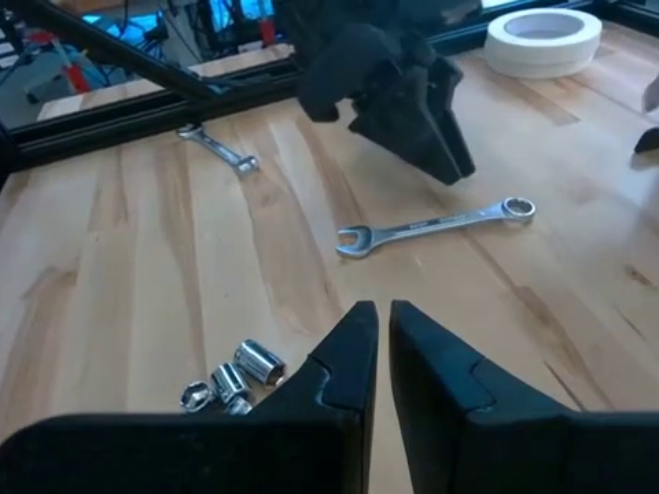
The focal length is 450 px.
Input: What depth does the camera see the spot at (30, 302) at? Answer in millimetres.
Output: 331
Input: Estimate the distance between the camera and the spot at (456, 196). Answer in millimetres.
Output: 338
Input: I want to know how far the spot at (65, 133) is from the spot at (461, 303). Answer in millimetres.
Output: 450
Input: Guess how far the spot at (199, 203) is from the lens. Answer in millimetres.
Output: 387
